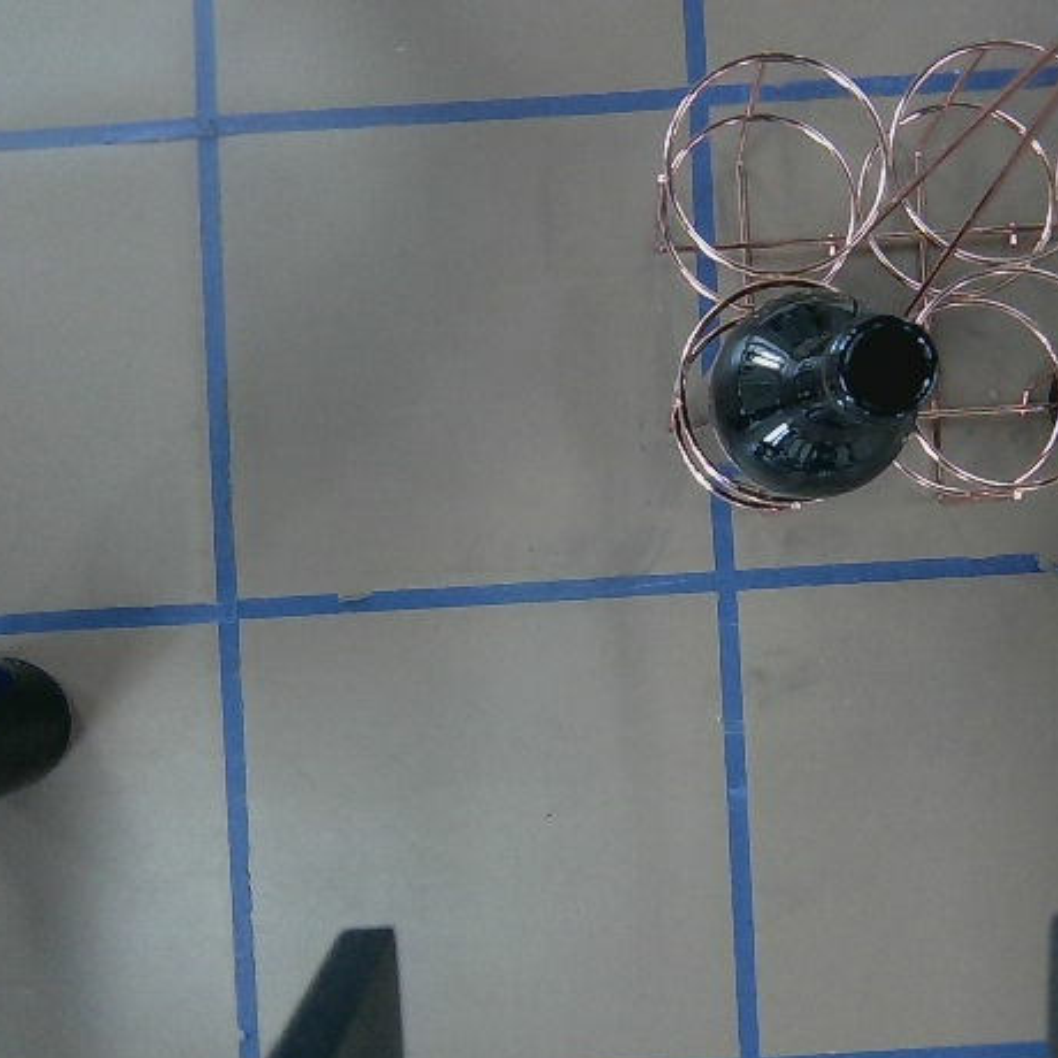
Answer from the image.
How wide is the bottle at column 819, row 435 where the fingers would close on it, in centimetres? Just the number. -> 6.9
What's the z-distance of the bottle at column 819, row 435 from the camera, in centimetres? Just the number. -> 34.1
